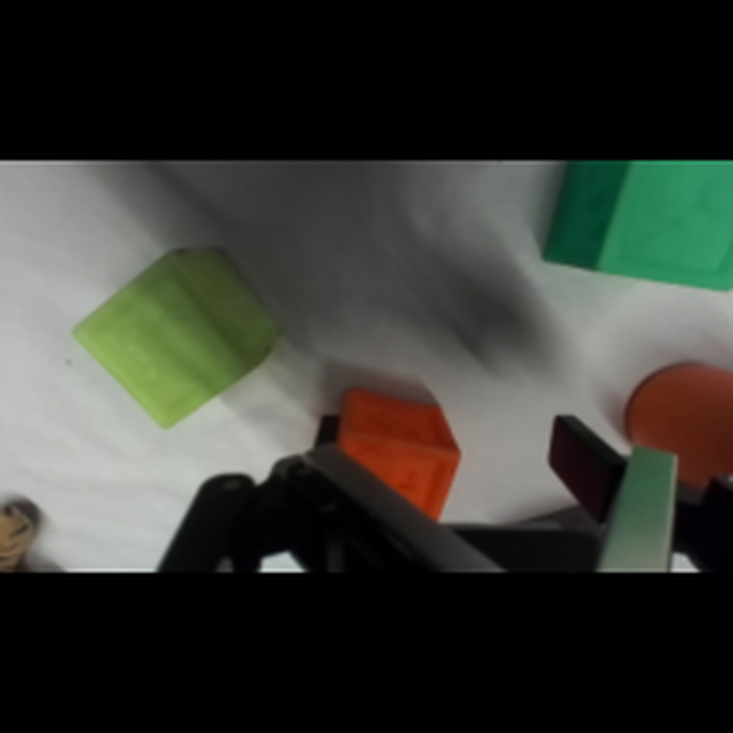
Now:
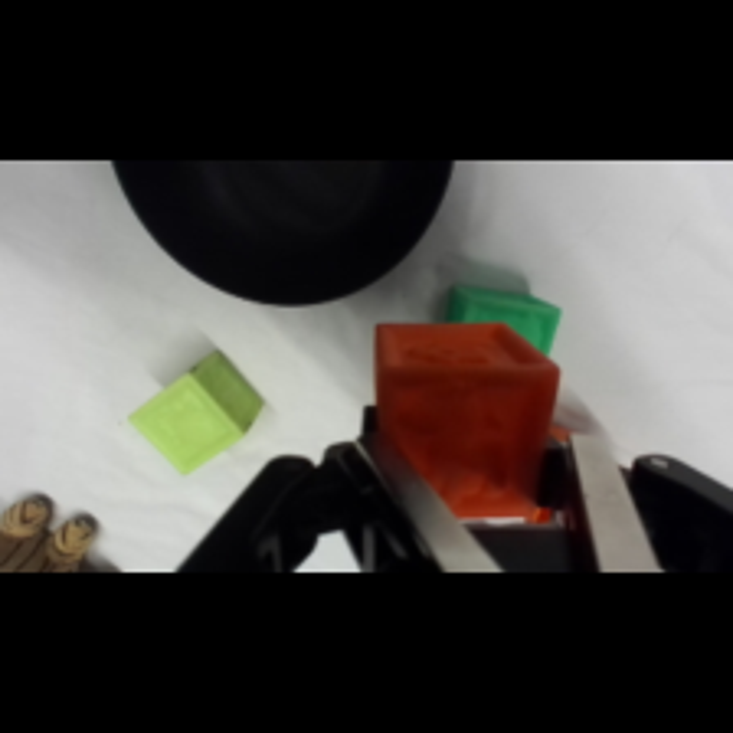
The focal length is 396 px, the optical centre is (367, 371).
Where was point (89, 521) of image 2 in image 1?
[27, 510]
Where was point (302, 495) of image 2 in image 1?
on the gripper
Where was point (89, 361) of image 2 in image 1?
[20, 266]
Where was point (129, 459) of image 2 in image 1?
[83, 419]
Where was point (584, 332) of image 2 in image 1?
out of view
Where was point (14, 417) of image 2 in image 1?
out of view
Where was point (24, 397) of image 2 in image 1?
out of view
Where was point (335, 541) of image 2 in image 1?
hidden
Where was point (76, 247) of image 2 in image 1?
out of view
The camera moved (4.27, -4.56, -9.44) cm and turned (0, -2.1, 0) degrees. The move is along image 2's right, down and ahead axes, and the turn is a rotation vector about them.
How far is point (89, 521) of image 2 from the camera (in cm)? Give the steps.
In image 1: (27, 510)
Lens distortion: small
Without the rotation = (27, 510) rotated by (0, 2.1, 0) degrees = (51, 506)
Disparity in x = 51 - 89 = -38 px
Pixels from centre = 51 - 367 = -316 px
Depth = (focal length * move right - pixels from centre * move ahead) / disparity = (396 * 4.27 - (-316) * (-9.44)) / (-38) = (1690.92 - 2983.04) / (-38) = -1292.12 / (-38) = 34.0 cm
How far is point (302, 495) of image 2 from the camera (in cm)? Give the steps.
In image 1: it moves with the camera, so can't triangulate
Estimated depth ~ 10.1 cm
